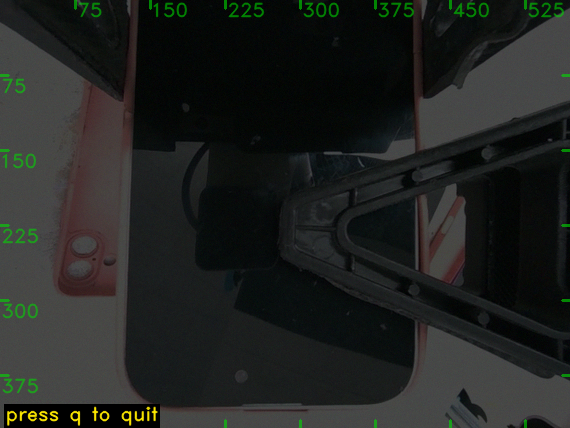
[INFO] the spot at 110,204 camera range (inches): 8.9
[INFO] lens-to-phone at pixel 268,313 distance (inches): 3.5
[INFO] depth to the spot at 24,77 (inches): 7.0
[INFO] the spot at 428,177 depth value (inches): 3.2
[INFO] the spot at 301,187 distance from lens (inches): 3.5
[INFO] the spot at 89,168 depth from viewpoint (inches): 8.3
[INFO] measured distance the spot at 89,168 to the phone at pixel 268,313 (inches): 6.8
